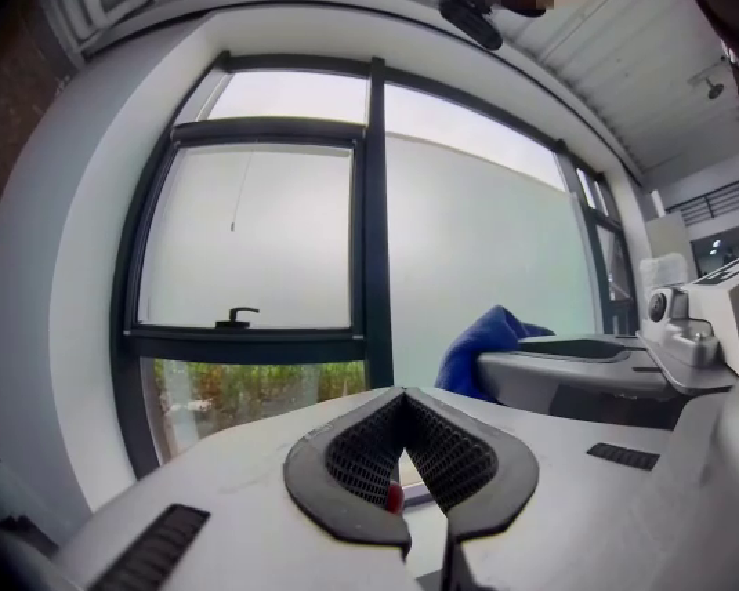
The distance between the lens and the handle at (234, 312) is 63.9 centimeters.
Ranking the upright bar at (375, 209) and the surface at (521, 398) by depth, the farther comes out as the upright bar at (375, 209).
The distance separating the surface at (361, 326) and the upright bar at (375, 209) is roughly 39.9 centimeters.
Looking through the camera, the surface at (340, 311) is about 71.1 centimeters away.
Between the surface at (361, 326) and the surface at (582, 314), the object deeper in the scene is the surface at (582, 314).
